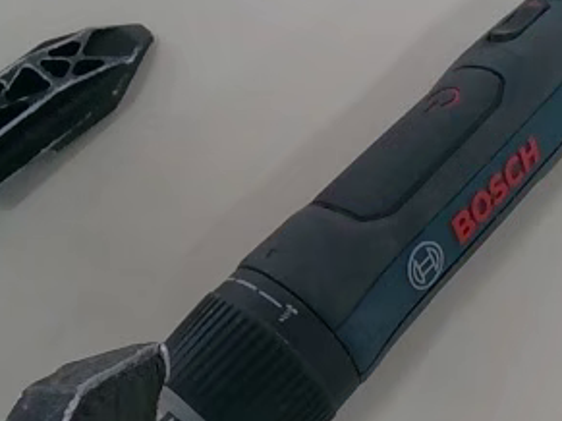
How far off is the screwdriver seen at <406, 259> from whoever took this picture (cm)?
16.4 centimeters
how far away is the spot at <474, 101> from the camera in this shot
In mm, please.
183 millimeters
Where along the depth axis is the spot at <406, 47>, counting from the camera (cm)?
23.2 centimeters
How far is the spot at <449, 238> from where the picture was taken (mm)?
170 millimeters
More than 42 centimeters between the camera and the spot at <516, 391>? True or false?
false
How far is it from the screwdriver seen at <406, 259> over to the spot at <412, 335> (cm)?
2.6 centimeters
